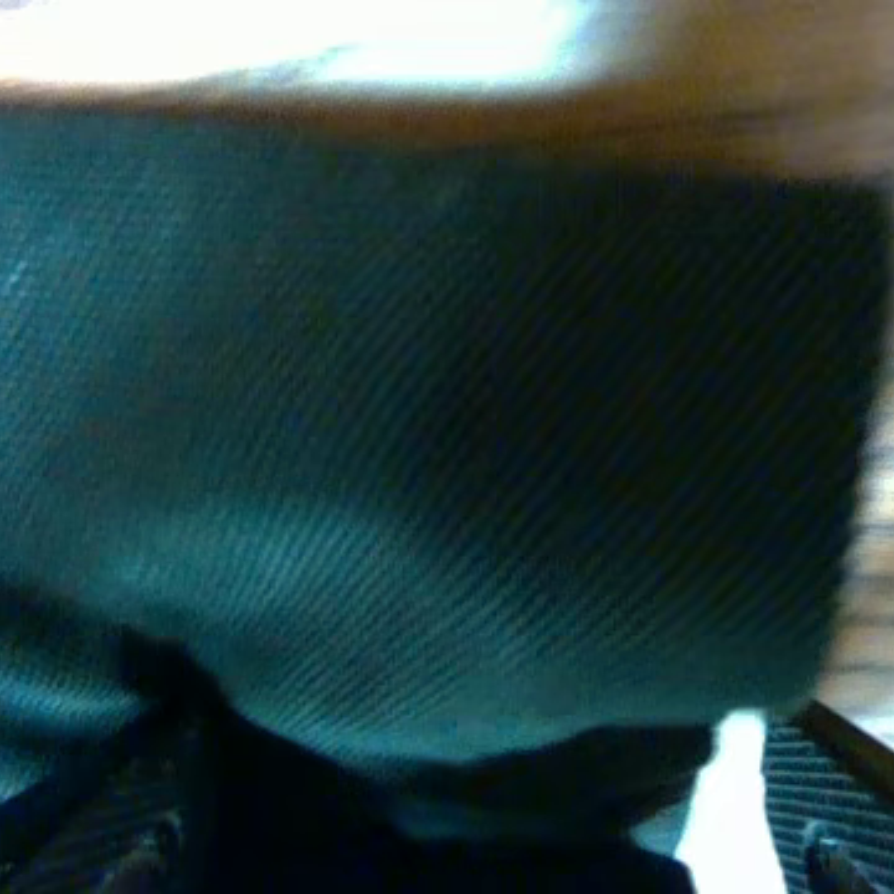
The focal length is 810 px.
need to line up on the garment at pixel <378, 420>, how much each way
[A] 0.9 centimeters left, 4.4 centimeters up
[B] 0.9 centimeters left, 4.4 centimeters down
[A]
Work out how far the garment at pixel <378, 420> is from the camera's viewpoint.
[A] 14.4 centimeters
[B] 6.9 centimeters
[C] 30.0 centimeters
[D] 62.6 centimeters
[B]
